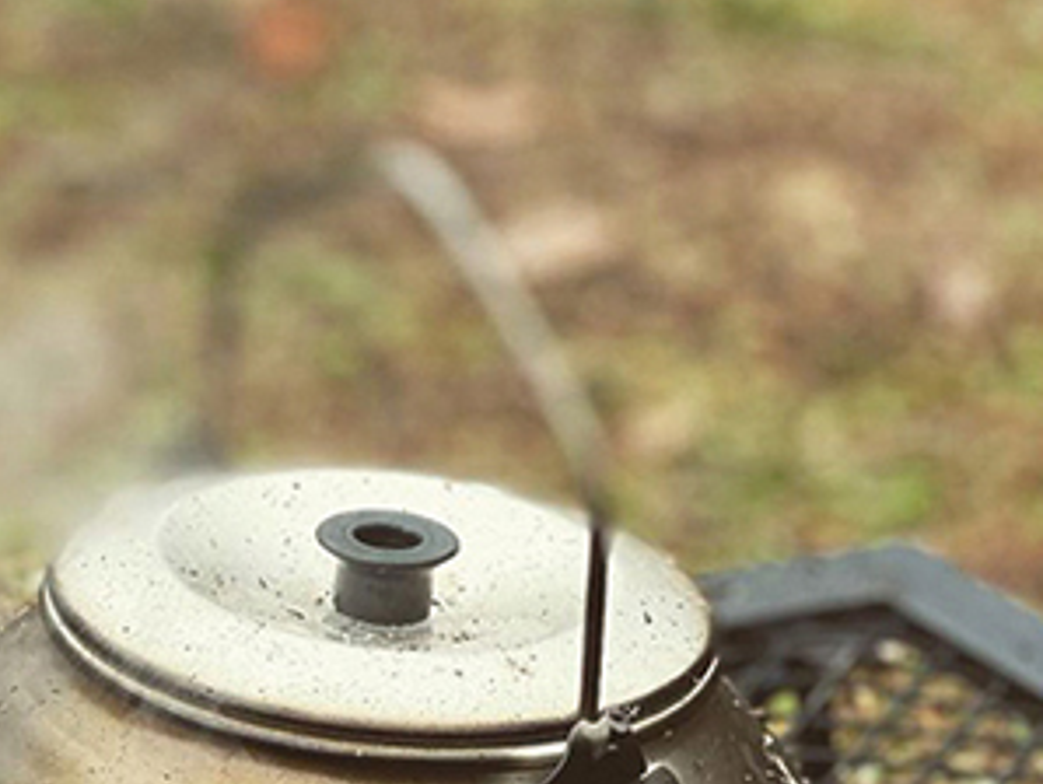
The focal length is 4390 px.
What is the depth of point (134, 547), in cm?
71.8
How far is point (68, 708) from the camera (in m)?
0.697
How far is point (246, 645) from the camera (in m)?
0.683
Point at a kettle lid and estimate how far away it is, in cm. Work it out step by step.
Position in the image: (372, 610)
Edge pixels: (43, 589), (708, 638)
Apparent size = √((708 − 43)² + (638 − 589)²) = 667 px
Real size ≈ 10.5 cm
Distance = focal length × real size ÷ apparent size = 4390 × 10.5 ÷ 667 = 69.1 cm
